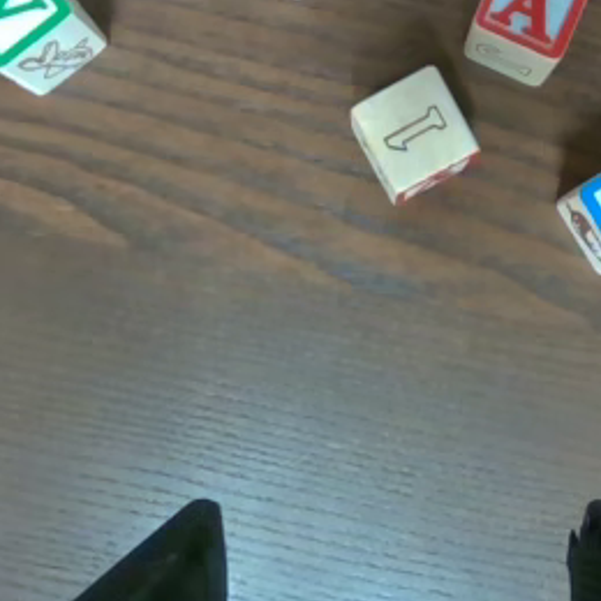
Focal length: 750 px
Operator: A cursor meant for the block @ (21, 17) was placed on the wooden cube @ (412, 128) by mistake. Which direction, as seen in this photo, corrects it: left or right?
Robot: left
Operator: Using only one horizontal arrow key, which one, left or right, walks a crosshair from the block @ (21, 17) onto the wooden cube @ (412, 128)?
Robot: right
